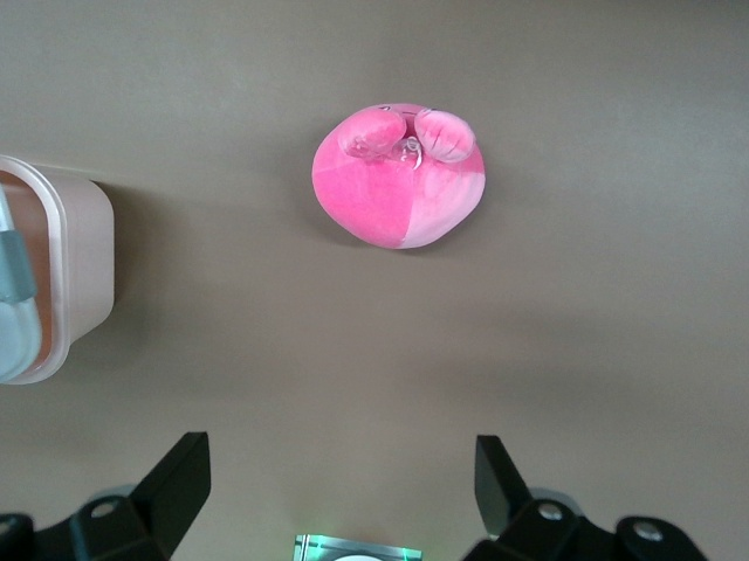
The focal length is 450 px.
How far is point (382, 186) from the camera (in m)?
0.428
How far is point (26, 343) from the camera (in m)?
0.448
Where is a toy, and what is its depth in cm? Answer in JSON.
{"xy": [399, 177], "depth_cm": 41.9}
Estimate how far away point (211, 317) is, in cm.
60.8
